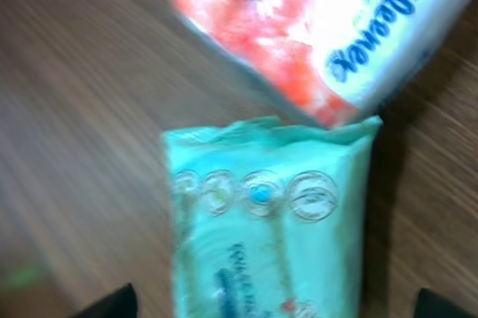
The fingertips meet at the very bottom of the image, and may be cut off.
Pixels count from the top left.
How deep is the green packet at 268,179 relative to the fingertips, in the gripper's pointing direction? About 2.2 cm, forward only.
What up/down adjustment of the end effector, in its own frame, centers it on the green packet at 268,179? Move the gripper 2.9 cm up.
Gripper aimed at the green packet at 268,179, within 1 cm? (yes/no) No.
